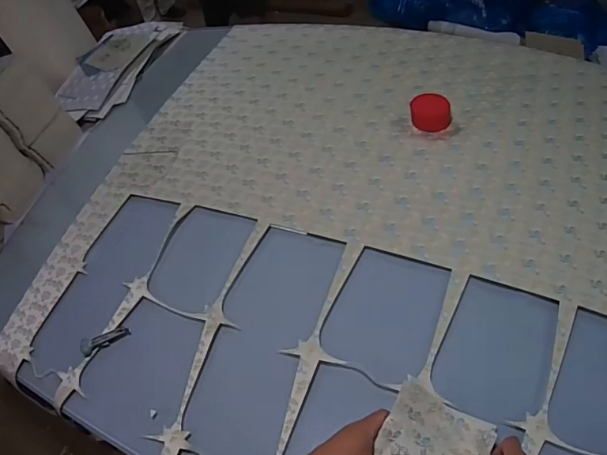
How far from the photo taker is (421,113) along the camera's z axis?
3.163 feet

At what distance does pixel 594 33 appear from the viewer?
2.130m

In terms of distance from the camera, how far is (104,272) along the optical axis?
929 millimetres

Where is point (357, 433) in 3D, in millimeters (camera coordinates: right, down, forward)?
(68, 243, 543)

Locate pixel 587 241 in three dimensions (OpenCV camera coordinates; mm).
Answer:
(489, 4, 735)

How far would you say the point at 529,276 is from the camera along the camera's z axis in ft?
2.379

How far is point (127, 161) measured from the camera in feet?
3.677

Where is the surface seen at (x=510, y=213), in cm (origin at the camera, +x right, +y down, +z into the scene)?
(36.4, -3.6, 80.4)

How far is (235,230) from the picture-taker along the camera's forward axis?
35.81 inches

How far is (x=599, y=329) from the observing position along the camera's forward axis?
64.2 cm

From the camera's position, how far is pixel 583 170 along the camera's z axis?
829mm

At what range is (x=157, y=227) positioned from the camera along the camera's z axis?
3.150 ft
